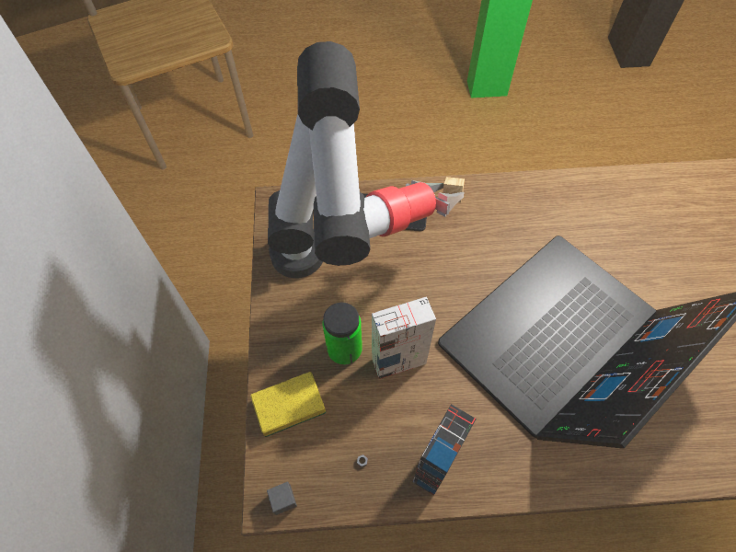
Along the viewing direction, how far away is the cube @ column 454, row 186?
A: 37.5 in
B: 6.5 in
C: 20.9 in
D: 11.7 in
Answer: A
Relative to the camera, is the surface at column 682, row 305 farther off than the surface at column 242, row 346?
A: Yes
B: No
Answer: B
Checking: how far is the sponge @ column 287, row 404 from my camera right now?
A: 78.8 in
B: 37.1 in
Answer: B
Please report the distance between the lens and the jar @ column 342, row 333.
A: 35.2 in
B: 16.3 in
Answer: A
Depth reading at the surface at column 563, row 345?
A: 57.8 in
B: 84.3 in
C: 39.6 in
D: 27.2 in
Answer: C
54 in — is the surface at column 301, row 383 closer than that to the camera?
A: Yes
B: No
Answer: A
Looking at this photo, what's the depth of the surface at column 293, row 198?
A: 16.5 in
B: 36.1 in
Answer: B
distance camera the surface at column 593, row 344
A: 39.7 in
B: 22.2 in
C: 70.9 in
D: 12.4 in
Answer: A
